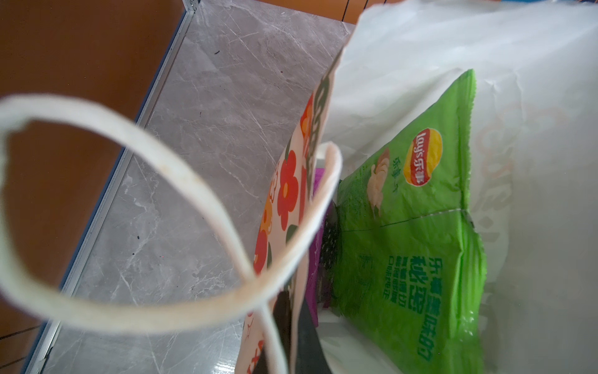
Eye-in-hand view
**Which would the camera see as farther away: point (x=50, y=248) or point (x=454, y=245)?**
point (x=50, y=248)

**Given 19 cm, is point (x=254, y=69) nearer the camera than that? (Y/N)**
N

**Find which of point (x=218, y=93) and point (x=461, y=152) lies farther from the camera.**
point (x=218, y=93)

**Please compute the straight-line distance between point (x=454, y=245) and point (x=461, y=152). Report lengths in centimetres. Number only.**
4.3

**Find the distance between point (x=203, y=229) and the camera. Report lengths in centimetres. Number only.**
31.5

**Judging from the image, how far is point (x=218, y=93) from point (x=153, y=132) in centimetres? Number only.**
12.7

**How far is point (x=50, y=248) located from point (x=254, y=69) in centimetres? Number only.**
39.5

**depth of point (x=153, y=132)
Report lengths in centimetres. Number only.**
35.1

